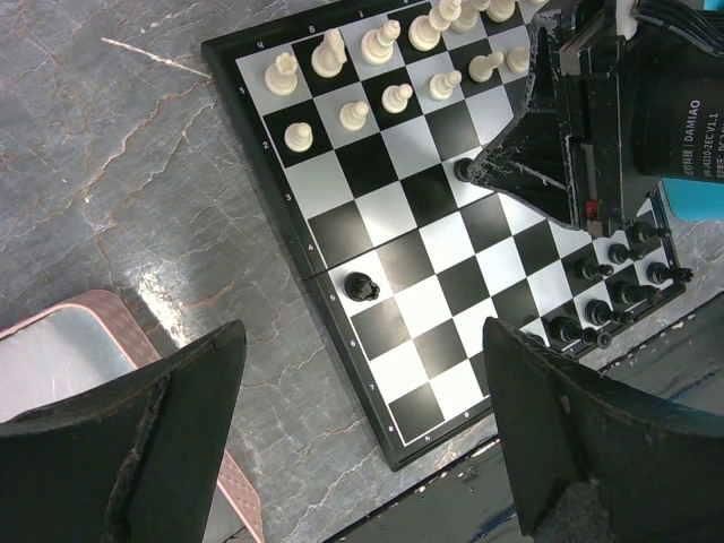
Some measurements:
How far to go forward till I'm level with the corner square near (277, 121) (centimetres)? 14.7 centimetres
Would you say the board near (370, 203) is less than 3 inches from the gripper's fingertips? no
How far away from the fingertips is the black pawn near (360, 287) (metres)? 0.115 metres
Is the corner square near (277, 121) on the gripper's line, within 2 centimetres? no
